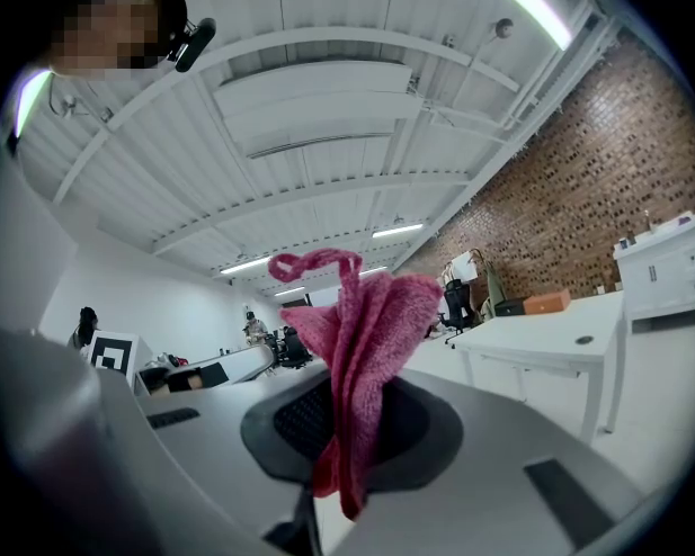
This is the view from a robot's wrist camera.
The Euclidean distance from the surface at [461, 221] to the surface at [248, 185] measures 3.83 meters.
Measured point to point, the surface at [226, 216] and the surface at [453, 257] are 4.48 meters apart.
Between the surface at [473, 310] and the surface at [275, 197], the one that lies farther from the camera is the surface at [473, 310].
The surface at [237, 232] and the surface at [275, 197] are 1.15 meters apart.
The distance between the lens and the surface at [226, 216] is 2.17 meters.
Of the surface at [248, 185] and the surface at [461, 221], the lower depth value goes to the surface at [248, 185].
